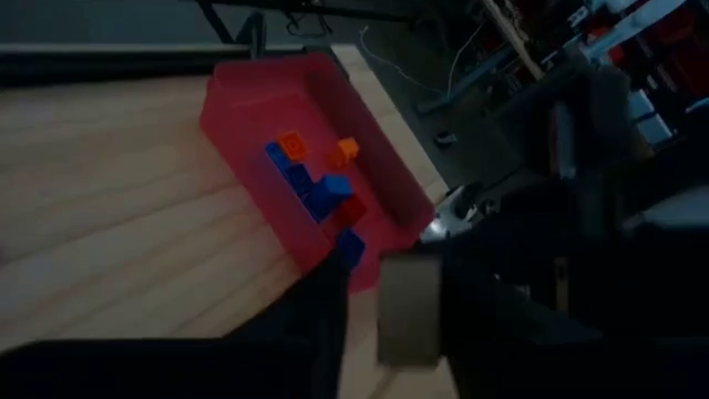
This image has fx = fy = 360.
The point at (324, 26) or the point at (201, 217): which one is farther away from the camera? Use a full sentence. Checking the point at (324, 26) against the point at (201, 217), the farther from the camera turns out to be the point at (324, 26).
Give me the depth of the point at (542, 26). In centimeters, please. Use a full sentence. The point at (542, 26) sits 239.6 cm from the camera.
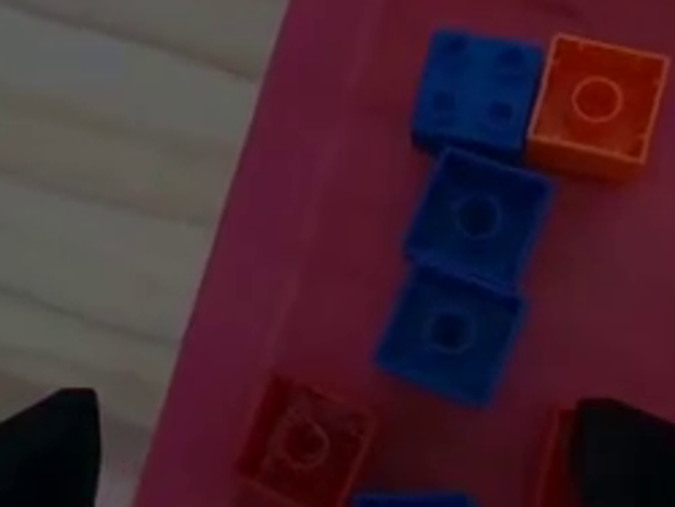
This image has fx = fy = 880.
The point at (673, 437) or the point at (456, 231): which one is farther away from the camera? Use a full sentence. Checking the point at (673, 437) against the point at (456, 231), the farther from the camera turns out to be the point at (456, 231).
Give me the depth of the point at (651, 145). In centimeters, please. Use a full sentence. The point at (651, 145) sits 27.2 cm from the camera.
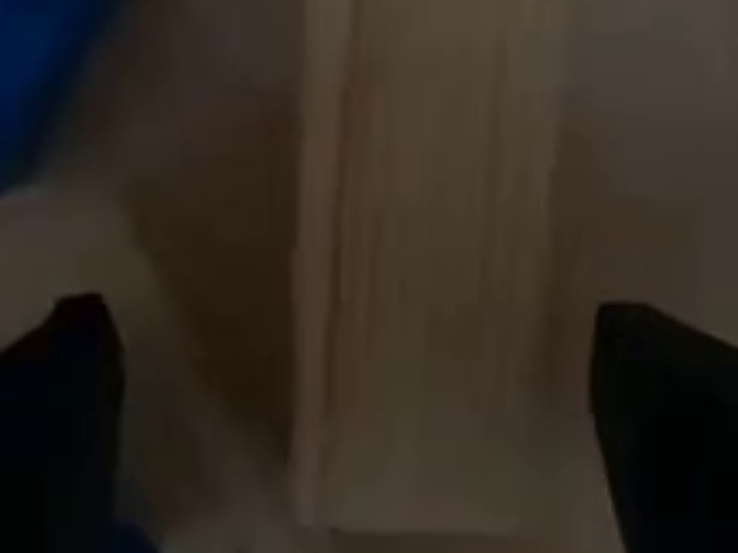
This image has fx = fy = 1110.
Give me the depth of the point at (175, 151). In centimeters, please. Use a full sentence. The point at (175, 151) sits 11.7 cm from the camera.
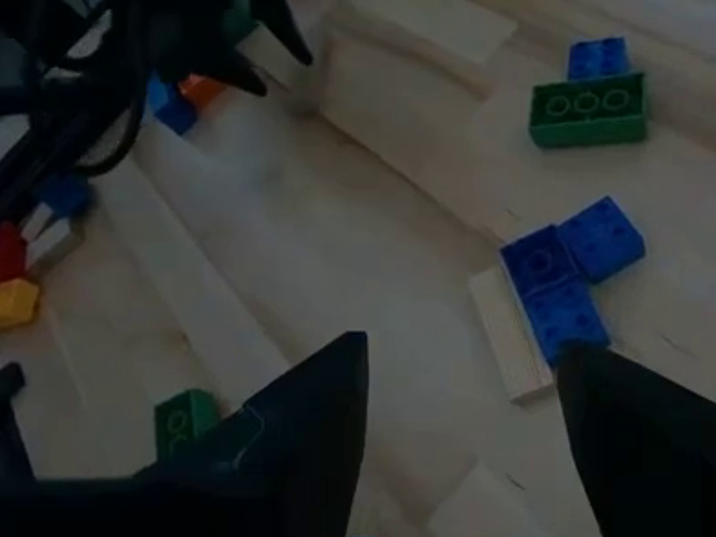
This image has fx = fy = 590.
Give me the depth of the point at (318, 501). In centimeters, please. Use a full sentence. The point at (318, 501) sits 7.3 cm from the camera.
